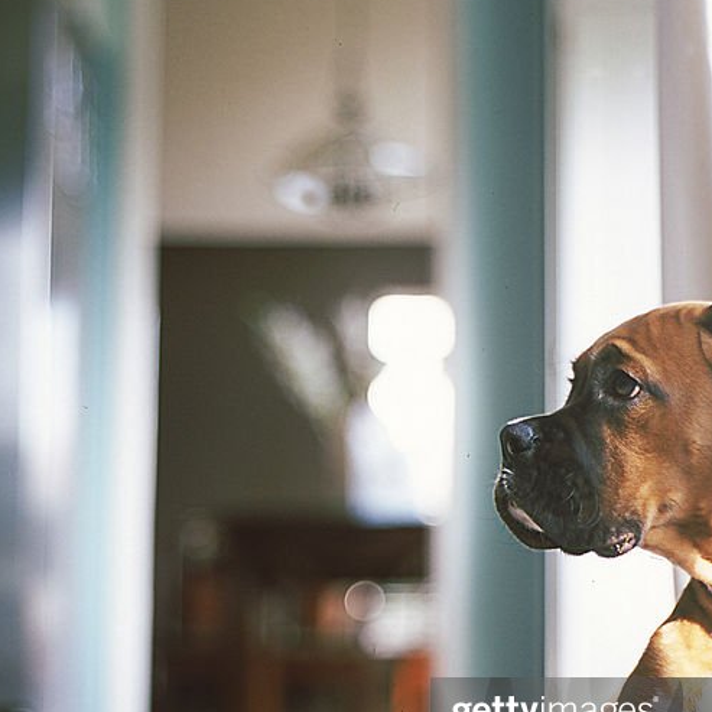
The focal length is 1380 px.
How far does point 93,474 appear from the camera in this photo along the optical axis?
3184 mm

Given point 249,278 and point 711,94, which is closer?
point 711,94

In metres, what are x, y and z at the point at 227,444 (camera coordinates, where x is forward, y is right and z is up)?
(6.40, -0.60, -0.41)

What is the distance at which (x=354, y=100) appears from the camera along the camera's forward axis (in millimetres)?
4173

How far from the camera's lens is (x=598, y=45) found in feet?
3.67

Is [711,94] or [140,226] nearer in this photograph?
[711,94]

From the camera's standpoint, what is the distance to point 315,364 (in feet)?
21.1

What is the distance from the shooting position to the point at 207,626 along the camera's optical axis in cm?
513

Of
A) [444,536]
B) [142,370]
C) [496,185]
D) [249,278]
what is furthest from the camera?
[249,278]

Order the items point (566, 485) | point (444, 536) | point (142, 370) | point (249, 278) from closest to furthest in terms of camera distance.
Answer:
point (566, 485) → point (444, 536) → point (142, 370) → point (249, 278)

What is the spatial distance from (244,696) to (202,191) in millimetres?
2201

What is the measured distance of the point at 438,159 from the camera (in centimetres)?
489

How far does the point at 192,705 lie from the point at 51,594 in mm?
2458

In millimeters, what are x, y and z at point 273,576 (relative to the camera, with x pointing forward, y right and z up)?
(5104, -307, -824)

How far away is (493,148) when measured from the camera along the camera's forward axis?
146cm

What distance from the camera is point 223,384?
21.3 feet

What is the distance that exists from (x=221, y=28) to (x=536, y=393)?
128 inches

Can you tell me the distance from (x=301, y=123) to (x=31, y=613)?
2.74 meters

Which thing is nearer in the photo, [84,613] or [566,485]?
[566,485]

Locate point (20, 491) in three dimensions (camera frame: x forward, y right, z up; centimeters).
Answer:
(247, -61, -25)

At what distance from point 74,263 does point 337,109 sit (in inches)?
72.9

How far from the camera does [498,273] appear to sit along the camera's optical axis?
1.20 meters

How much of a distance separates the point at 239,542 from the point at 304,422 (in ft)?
4.35
